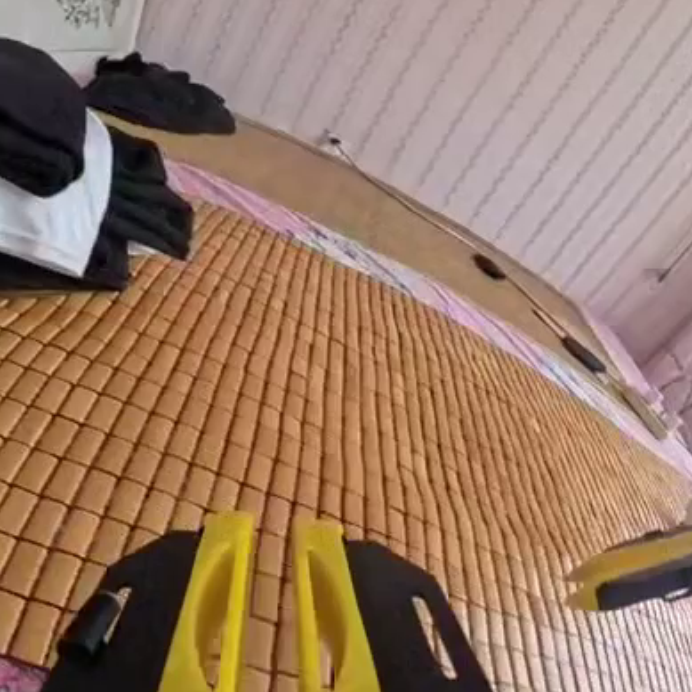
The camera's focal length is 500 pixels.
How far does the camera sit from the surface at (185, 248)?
Approx. 577 millimeters.

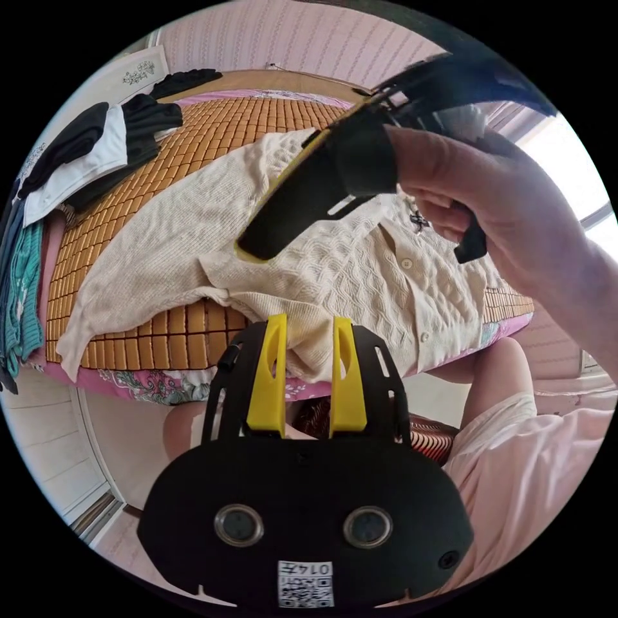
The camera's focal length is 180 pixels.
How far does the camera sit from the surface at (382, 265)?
Approx. 243 millimeters.

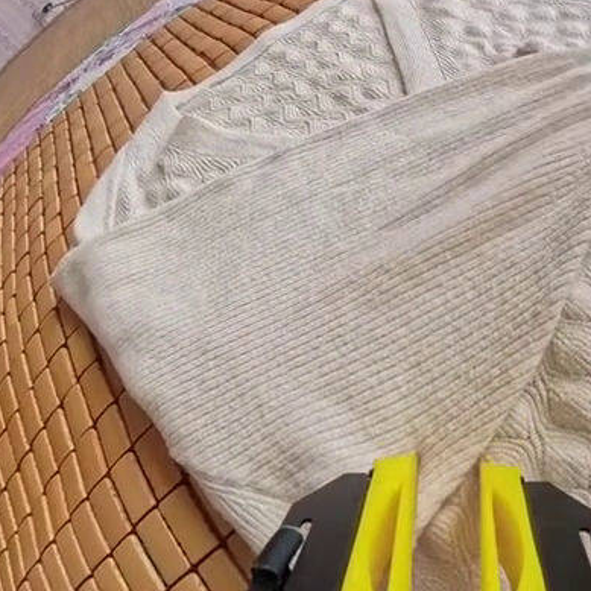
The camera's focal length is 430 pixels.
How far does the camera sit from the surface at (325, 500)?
Approx. 95 millimeters.

